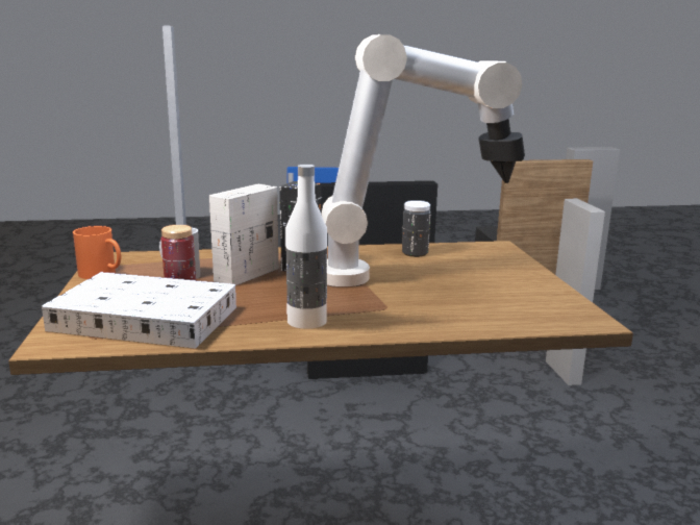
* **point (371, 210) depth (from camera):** 2.8 meters.
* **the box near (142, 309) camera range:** 1.2 meters.
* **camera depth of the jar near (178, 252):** 1.4 meters.
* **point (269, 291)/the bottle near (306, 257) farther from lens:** Point (269, 291).
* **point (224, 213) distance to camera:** 1.4 meters.
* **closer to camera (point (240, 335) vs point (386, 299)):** Point (240, 335).
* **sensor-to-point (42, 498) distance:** 2.2 meters.
